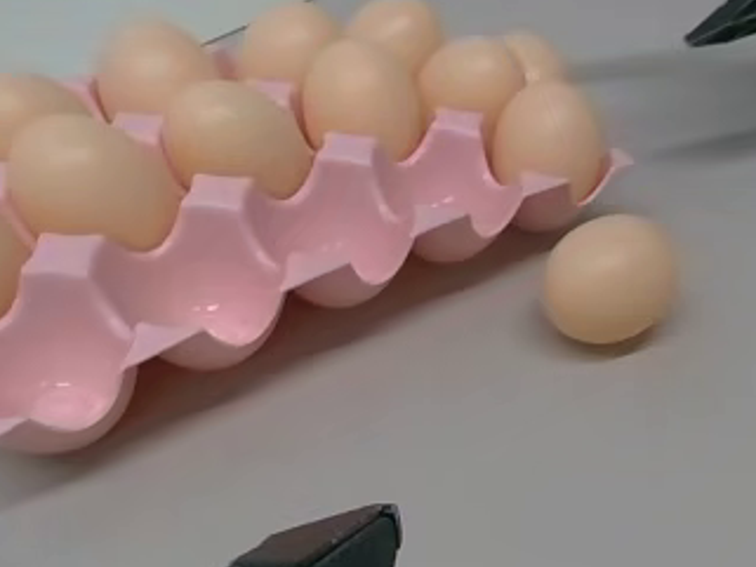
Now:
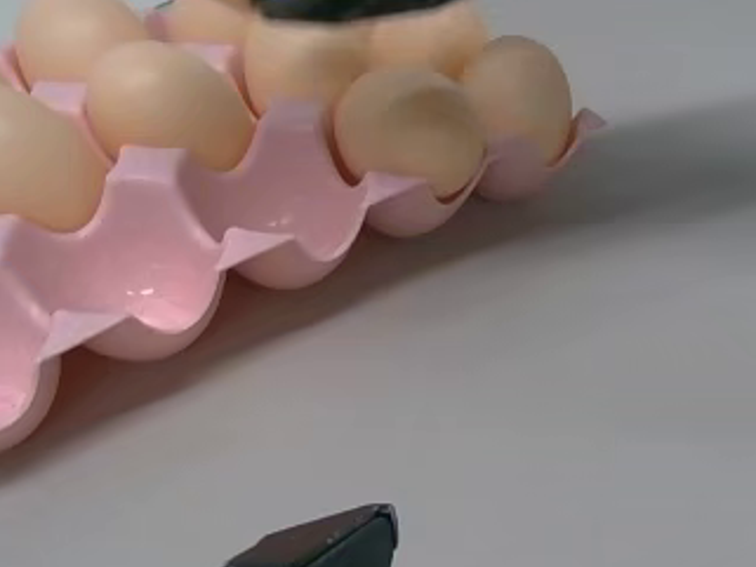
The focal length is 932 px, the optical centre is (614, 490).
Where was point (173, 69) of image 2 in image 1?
[240, 105]
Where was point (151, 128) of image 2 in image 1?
[221, 158]
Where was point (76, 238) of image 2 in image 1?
[152, 257]
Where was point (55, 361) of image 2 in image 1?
[134, 368]
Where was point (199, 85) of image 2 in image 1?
[263, 120]
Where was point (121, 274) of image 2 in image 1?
[192, 291]
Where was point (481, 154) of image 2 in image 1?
[518, 188]
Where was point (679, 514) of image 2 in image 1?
[692, 524]
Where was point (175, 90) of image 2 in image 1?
[244, 125]
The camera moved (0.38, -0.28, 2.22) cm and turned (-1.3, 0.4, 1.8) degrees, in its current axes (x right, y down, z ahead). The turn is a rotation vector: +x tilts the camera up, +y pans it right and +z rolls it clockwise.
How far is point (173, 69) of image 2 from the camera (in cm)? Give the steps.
Match in image 1: (240, 105)
Lens distortion: too large to triangulate
Estimated depth ≈ 25.4 cm
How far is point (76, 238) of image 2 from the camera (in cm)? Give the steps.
Match in image 1: (152, 257)
Lens distortion: too large to triangulate
Estimated depth ≈ 23.4 cm
